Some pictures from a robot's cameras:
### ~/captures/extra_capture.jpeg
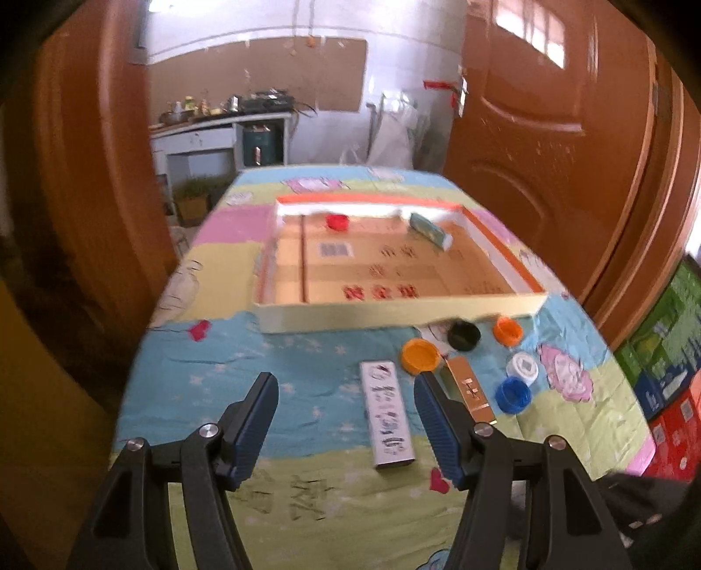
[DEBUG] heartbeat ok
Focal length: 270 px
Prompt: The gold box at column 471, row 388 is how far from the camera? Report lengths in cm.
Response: 17.6 centimeters

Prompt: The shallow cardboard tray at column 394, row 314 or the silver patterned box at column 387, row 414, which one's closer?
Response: the silver patterned box

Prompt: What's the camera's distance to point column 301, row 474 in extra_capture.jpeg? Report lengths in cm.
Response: 14.0 centimeters

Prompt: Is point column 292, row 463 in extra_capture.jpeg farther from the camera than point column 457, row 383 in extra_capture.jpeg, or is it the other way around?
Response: point column 457, row 383 in extra_capture.jpeg

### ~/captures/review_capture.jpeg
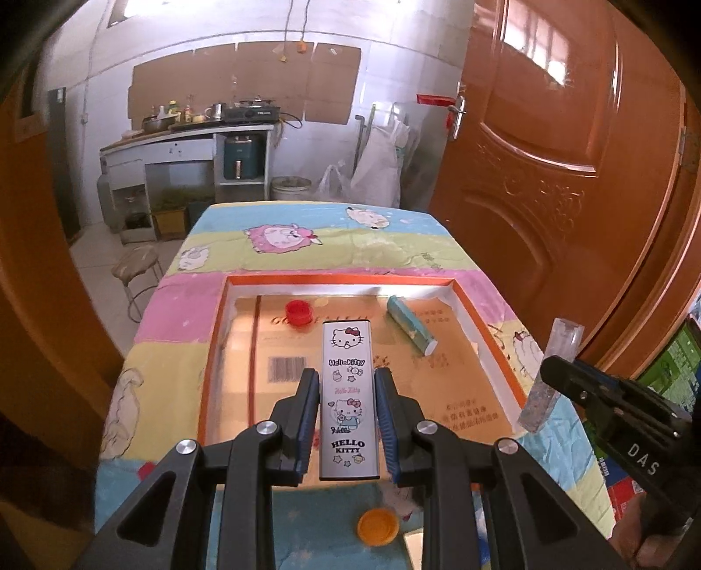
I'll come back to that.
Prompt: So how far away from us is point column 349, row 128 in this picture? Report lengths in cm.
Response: 168.4 centimeters

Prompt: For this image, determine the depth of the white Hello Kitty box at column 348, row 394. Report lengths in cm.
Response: 11.5 centimeters

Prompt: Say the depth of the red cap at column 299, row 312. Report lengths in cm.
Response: 29.7 centimeters

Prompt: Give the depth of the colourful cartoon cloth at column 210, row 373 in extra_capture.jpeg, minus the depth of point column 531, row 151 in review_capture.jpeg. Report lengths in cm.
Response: -32.7 centimeters

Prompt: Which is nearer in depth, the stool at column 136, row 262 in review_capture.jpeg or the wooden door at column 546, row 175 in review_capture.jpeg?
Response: the wooden door

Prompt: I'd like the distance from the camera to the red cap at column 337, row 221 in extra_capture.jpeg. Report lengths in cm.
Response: 35.9 centimeters

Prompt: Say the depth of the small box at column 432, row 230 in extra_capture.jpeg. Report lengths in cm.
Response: 34.2 centimeters

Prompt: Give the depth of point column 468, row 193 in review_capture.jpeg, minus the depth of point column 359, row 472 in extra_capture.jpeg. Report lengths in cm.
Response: 66.3 centimeters

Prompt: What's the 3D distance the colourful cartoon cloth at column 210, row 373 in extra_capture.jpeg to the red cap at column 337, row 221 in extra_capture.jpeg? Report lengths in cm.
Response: 26.1 centimeters

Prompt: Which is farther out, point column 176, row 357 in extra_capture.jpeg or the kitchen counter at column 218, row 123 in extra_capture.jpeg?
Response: the kitchen counter at column 218, row 123 in extra_capture.jpeg

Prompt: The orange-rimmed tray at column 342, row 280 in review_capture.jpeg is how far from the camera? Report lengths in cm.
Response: 32.7 centimeters

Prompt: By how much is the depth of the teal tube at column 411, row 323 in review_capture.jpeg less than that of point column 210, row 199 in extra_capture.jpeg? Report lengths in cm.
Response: 133.0 centimeters

